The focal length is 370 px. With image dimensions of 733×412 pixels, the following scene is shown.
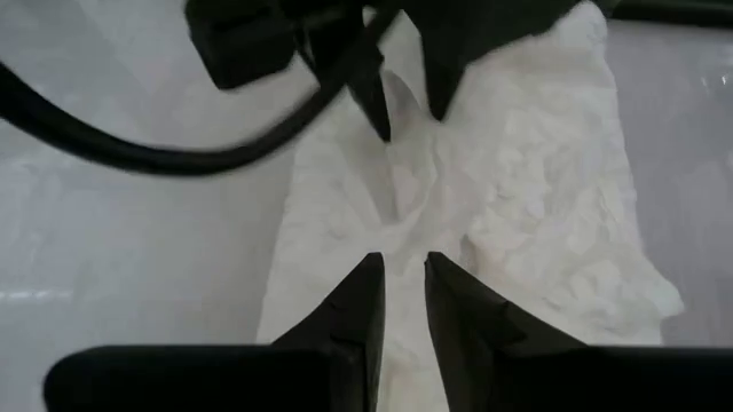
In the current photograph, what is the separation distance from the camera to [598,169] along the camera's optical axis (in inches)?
9.97

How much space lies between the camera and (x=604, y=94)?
0.902 ft

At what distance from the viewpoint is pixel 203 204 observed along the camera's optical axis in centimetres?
23.8

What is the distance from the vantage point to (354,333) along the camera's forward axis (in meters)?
0.06

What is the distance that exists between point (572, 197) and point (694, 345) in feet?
0.39

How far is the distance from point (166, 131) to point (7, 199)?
10.5 centimetres

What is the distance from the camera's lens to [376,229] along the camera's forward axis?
0.765 feet

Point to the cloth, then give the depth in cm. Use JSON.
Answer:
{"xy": [538, 184], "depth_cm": 24.3}

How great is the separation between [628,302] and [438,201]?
0.12 meters

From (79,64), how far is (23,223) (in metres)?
0.12

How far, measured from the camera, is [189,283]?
0.730 feet

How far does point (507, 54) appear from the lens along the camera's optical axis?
275 mm

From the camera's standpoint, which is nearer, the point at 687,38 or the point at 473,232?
the point at 473,232

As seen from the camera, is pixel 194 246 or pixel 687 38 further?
pixel 687 38

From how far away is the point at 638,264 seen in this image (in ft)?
0.74

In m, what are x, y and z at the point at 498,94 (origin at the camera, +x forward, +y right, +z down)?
(0.264, 0.094, -0.081)

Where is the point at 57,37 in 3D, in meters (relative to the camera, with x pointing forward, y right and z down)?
(0.281, -0.237, -0.130)
